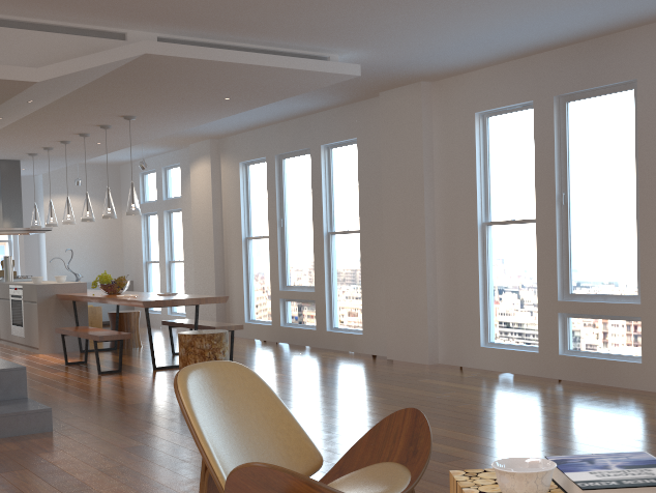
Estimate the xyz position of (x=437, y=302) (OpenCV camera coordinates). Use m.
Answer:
(1.06, 0.55, 8.82)

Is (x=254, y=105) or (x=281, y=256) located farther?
(x=281, y=256)

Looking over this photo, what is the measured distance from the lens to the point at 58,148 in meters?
12.0

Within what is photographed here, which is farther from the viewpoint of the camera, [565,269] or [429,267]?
[429,267]

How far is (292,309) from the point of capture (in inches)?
448

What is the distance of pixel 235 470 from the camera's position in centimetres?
255

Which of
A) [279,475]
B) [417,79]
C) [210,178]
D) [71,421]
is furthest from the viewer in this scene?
[210,178]

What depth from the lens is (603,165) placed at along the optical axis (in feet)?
23.4

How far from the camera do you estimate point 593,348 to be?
7249mm

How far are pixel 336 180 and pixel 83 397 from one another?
164 inches

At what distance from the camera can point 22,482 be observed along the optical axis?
466 cm

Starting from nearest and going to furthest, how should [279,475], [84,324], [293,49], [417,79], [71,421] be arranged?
[279,475] < [71,421] < [293,49] < [417,79] < [84,324]

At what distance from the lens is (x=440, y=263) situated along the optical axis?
877cm

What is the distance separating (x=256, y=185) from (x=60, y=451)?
710 centimetres

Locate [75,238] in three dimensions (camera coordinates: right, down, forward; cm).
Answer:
(-423, -12, 1572)

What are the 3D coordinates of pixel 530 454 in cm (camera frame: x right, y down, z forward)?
(108, 111, 480)

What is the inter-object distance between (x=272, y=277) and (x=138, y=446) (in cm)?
627

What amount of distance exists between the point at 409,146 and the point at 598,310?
2.71 m

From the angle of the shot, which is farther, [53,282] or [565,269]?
[53,282]

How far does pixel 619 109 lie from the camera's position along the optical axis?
23.0 ft

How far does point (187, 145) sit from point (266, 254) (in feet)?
8.23

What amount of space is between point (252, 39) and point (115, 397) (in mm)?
3008

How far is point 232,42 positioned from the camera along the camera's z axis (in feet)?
23.1
